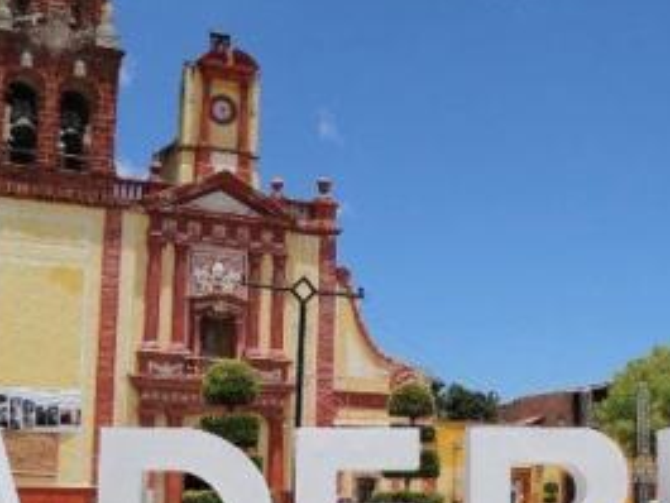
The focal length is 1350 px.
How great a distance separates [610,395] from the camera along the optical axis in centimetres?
5897

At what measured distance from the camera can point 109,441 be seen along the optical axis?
1016 centimetres

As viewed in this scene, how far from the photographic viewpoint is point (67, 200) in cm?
3946

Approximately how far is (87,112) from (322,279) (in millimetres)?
8731

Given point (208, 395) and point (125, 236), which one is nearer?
point (208, 395)

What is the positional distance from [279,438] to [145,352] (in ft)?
15.2

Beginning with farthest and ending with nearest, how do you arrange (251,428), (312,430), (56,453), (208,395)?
(56,453), (208,395), (251,428), (312,430)

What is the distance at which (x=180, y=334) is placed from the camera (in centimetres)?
4037

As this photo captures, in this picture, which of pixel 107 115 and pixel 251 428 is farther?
pixel 107 115

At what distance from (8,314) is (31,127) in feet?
18.3

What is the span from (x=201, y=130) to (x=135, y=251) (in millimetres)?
4726

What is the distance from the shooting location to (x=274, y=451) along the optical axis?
39892 mm

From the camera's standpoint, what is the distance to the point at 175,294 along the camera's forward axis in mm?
40625

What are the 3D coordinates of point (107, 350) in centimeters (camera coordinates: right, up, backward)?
(-641, -279, -3904)

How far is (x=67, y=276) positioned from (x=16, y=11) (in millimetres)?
8822

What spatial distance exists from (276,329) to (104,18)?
425 inches

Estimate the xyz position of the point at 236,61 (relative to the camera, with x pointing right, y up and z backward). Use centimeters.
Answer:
(-310, 602, -4317)

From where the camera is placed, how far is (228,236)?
1638 inches

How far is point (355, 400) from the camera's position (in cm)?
4176

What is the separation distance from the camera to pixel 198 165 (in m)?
42.4

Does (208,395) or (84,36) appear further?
(84,36)

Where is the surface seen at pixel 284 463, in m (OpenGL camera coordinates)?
(-1.44, -6.15, -39.43)

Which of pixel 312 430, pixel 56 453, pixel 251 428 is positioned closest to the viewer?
pixel 312 430
